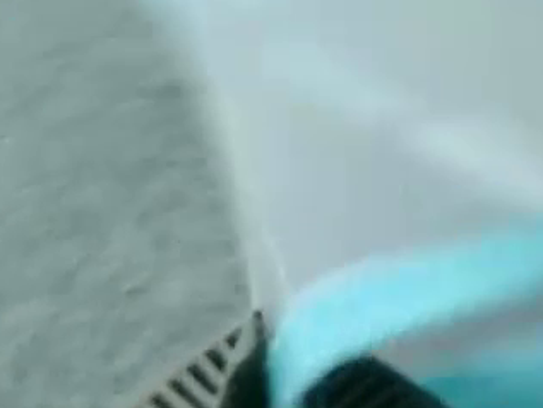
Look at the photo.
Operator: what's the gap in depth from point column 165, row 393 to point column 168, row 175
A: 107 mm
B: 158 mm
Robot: B
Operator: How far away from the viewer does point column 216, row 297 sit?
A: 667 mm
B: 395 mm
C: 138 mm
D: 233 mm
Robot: D
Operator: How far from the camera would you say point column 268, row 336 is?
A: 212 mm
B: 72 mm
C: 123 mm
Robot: C
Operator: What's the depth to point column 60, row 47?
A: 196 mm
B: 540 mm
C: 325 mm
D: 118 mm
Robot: C
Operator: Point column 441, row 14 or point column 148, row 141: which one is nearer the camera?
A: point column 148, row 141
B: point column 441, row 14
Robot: B
